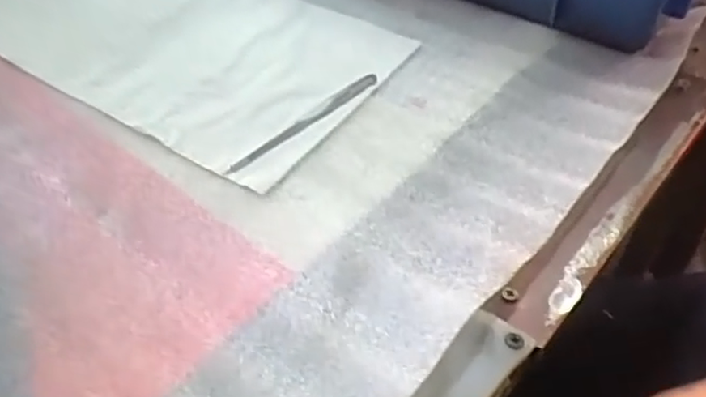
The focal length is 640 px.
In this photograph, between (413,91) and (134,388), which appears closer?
(134,388)

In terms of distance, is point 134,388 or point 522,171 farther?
point 522,171

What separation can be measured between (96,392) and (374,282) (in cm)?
11.9

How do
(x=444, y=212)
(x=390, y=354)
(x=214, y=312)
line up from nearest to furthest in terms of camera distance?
1. (x=390, y=354)
2. (x=214, y=312)
3. (x=444, y=212)

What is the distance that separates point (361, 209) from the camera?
309 millimetres

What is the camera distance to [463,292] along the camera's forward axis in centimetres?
26.1

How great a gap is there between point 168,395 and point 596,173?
0.218 metres

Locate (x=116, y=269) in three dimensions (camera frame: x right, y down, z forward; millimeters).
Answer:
(-111, 33, 300)

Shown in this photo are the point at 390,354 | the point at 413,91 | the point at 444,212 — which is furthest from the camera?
the point at 413,91

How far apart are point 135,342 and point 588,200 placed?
213mm

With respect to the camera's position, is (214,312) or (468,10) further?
(468,10)

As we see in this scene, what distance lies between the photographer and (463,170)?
12.69 inches

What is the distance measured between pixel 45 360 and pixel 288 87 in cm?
20.4

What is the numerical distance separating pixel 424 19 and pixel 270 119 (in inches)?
5.24

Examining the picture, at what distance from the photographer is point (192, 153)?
1.145 ft

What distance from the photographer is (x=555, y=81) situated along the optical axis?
36.7 cm

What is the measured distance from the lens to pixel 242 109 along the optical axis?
1.235 feet

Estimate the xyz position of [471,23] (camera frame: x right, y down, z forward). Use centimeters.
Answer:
(7.8, -11.4, 41.9)

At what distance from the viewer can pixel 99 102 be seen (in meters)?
0.386

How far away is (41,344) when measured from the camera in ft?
0.894

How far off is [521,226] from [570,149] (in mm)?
63

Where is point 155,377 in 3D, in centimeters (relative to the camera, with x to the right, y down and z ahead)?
(-7.8, 7.1, 25.3)

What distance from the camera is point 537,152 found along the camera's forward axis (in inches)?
12.92
